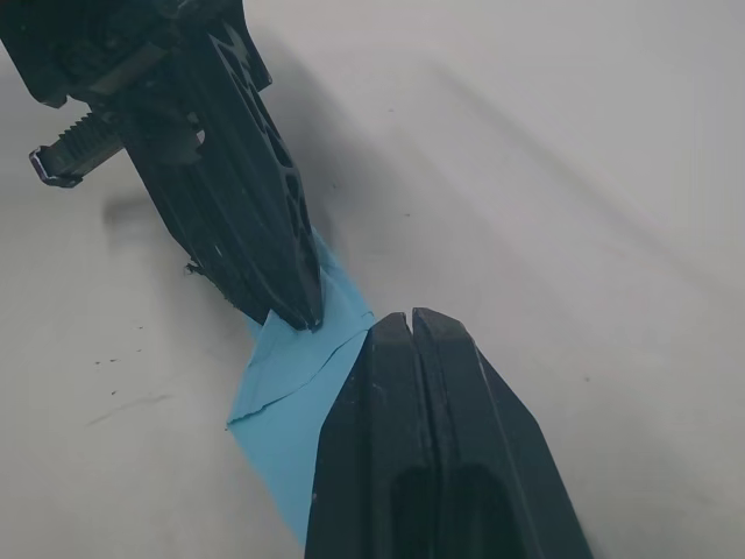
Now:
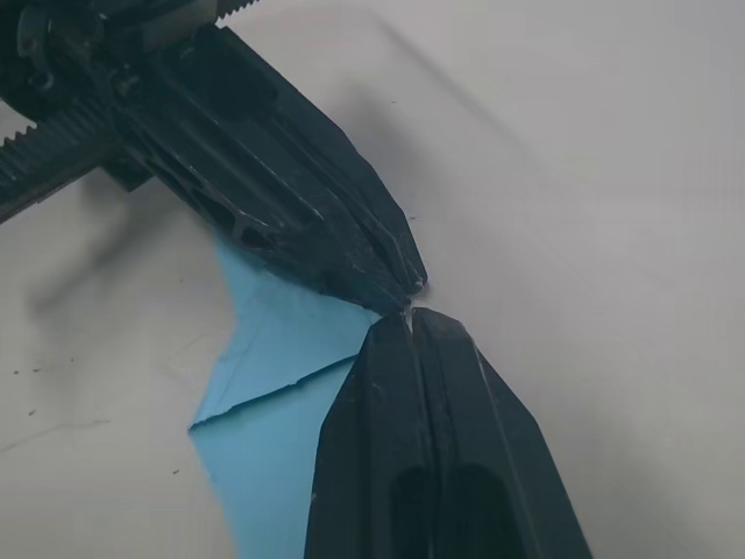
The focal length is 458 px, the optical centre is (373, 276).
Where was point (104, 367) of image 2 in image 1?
[161, 356]
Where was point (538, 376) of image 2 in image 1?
[517, 340]
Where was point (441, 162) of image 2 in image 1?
[432, 162]
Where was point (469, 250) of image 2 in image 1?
[457, 238]
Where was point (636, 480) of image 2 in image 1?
[599, 420]
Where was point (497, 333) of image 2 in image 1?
[482, 307]
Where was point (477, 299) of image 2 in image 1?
[464, 279]
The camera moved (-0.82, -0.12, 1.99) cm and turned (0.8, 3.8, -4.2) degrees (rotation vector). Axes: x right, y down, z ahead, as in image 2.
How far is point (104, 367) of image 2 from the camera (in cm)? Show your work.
Same point in image 1: (161, 356)
Lens distortion: small
Corrected for the turn = (161, 356) rotated by (-0.8, -3.8, 4.2) degrees = (117, 348)
Shift in y = 348 - 367 = -19 px
Pixels from centre = 348 - 276 = 72 px
Depth = (focal length * move down - pixels from centre * move ahead) / shift = (458 * (-0.12) - 72 * 1.99) / (-19) = (-54.96 - 143.28) / (-19) = -198.24 / (-19) = 10.4 cm
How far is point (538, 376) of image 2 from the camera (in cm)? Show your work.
Same point in image 1: (517, 340)
Lens distortion: small
Corrected for the turn = (517, 340) rotated by (-0.8, -3.8, 4.2) degrees = (479, 354)
Shift in x = 479 - 538 = -59 px
Pixels from centre = 479 - 373 = 106 px
Depth = (focal length * move right - pixels from centre * move ahead) / shift = (458 * (-0.82) - 106 * 1.99) / (-59) = (-375.56 - 210.94) / (-59) = -586.5 / (-59) = 9.9 cm
